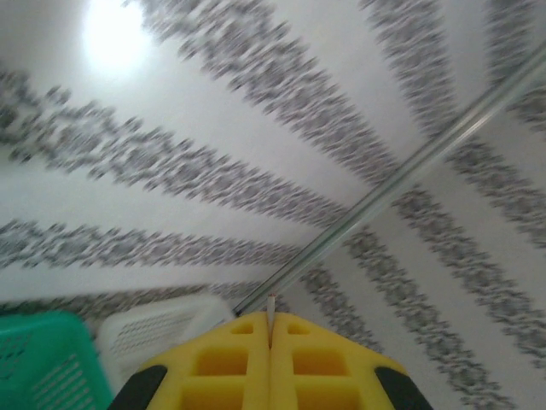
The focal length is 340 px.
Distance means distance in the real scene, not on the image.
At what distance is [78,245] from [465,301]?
0.636 meters

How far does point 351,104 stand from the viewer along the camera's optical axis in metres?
0.425

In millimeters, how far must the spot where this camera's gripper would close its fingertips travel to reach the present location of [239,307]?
780

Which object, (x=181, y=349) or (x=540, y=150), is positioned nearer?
(x=181, y=349)

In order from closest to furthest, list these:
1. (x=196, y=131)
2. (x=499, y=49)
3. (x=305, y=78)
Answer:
(x=196, y=131) < (x=305, y=78) < (x=499, y=49)

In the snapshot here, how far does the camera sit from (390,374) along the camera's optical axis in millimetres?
62

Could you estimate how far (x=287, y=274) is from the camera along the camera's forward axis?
0.788 m

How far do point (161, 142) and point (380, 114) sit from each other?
324 millimetres

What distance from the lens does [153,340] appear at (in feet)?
1.829

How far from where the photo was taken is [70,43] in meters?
0.206

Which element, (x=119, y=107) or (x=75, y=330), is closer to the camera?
(x=119, y=107)

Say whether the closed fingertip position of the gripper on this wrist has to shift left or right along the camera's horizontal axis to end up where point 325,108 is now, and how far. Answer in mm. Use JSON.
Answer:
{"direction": "right", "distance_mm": 69}

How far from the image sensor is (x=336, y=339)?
0.075 metres

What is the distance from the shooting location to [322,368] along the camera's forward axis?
0.242 feet

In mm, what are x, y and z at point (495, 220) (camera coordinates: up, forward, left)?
(-23, 601, -413)

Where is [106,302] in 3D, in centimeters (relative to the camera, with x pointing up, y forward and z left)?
(-13.8, 48.5, 23.4)

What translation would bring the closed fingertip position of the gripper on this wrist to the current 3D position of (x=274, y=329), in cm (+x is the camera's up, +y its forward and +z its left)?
(0.5, -1.3, -0.1)

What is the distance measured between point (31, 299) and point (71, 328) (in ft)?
0.182

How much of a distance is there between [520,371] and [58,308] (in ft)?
2.374

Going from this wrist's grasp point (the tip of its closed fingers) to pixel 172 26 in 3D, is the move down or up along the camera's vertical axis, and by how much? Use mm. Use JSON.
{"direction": "up", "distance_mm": 160}

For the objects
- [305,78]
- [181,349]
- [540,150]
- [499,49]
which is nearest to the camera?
[181,349]

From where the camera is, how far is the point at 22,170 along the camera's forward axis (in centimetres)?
25.4

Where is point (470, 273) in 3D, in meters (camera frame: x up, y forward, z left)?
(-0.121, 0.613, -0.374)

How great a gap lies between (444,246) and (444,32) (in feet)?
1.287

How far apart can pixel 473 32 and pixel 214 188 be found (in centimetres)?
40.1

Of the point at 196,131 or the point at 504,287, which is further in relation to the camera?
the point at 504,287

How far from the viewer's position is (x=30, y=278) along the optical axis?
0.354 metres
